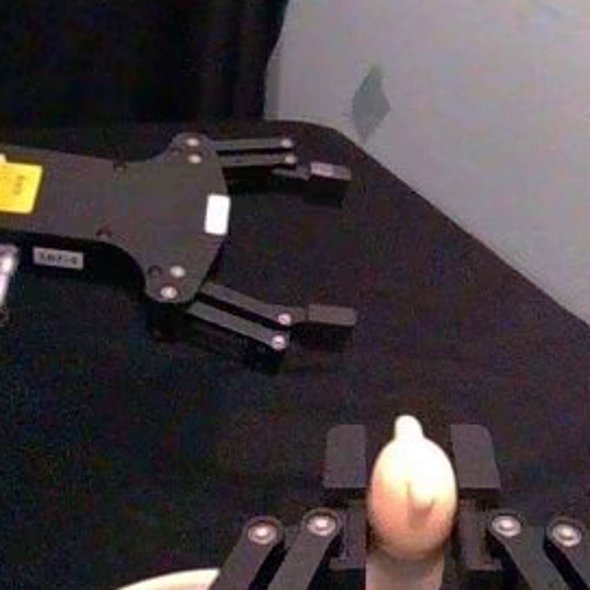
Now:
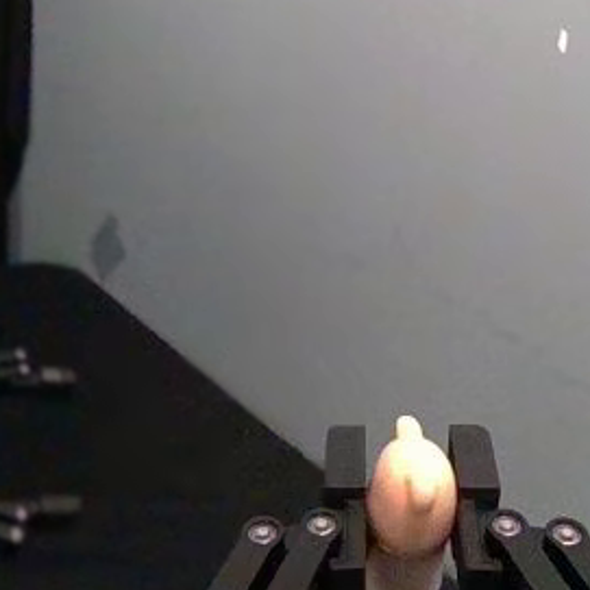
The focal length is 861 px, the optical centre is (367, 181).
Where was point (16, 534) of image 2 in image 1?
[278, 340]
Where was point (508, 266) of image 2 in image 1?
out of view
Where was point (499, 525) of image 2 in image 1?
on the gripper
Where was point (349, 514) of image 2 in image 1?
on the gripper
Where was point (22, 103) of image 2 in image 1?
out of view
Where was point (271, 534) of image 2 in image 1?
on the gripper
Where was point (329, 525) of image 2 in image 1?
on the gripper
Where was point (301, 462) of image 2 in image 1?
out of view
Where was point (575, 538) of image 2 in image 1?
on the gripper
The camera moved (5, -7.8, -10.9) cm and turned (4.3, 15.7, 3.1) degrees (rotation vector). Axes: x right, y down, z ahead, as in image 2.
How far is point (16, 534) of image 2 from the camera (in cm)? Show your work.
Same point in image 1: (278, 340)
Lens distortion: small
Corrected for the turn = (278, 340) rotated by (-4.3, -15.7, -3.1) degrees = (34, 434)
Shift in y = 434 - 534 = -100 px
Pixels from centre = 434 - 181 = 253 px
Depth = (focal length * move down - pixels from centre * move ahead) / shift = (861 * (-7.8) - 253 * (-10.9)) / (-100) = (-6715.8 - (-2757.7)) / (-100) = -3958.1 / (-100) = 39.6 cm
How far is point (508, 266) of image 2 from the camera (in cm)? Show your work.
Same point in image 1: out of view, so can't triangulate
Depth by eye ≈ 52.8 cm
